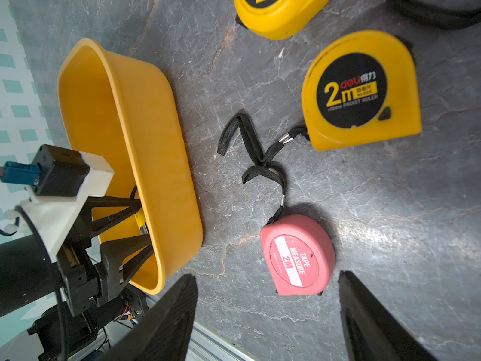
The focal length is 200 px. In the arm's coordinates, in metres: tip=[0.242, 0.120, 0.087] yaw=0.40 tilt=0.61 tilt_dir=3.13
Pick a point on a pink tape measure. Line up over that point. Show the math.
Pink tape measure: at (297, 243)
Where the gripper would land: (318, 225)
Gap right in the picture ≈ -0.012 m
Gap up in the picture ≈ -0.013 m
Picture right, in the arm's axes = (cos(yaw), sin(yaw)) = (cos(0.40), sin(0.40)) = (0.921, 0.389)
Picture up, in the arm's axes = (-sin(yaw), cos(yaw)) = (-0.389, 0.921)
Move = gap right * picture right + gap up * picture up = -0.012 * (0.921, 0.389) + (-0.013) * (-0.389, 0.921) = (-0.006, -0.017) m
New position = tip + move = (0.242, 0.120) + (-0.006, -0.017) = (0.236, 0.103) m
Distance to move = sqrt((-0.006)^2 + (-0.017)^2) = 0.018 m
Lined up before moving (within 0.02 m)? 0.018 < 0.02, so yes
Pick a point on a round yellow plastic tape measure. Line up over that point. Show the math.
Round yellow plastic tape measure: at (361, 106)
Where the gripper would land: (318, 225)
Gap right in the picture ≈ 0.025 m
Gap up in the picture ≈ 0.080 m
Picture right, in the arm's axes = (cos(yaw), sin(yaw)) = (cos(0.40), sin(0.40)) = (0.921, 0.389)
Picture up, in the arm's axes = (-sin(yaw), cos(yaw)) = (-0.389, 0.921)
Move = gap right * picture right + gap up * picture up = 0.025 * (0.921, 0.389) + 0.080 * (-0.389, 0.921) = (-0.008, 0.083) m
New position = tip + move = (0.242, 0.120) + (-0.008, 0.083) = (0.234, 0.203) m
Distance to move = sqrt((-0.008)^2 + 0.083^2) = 0.083 m
Lined up before moving (within 0.02 m)? 0.083 >= 0.02, so no
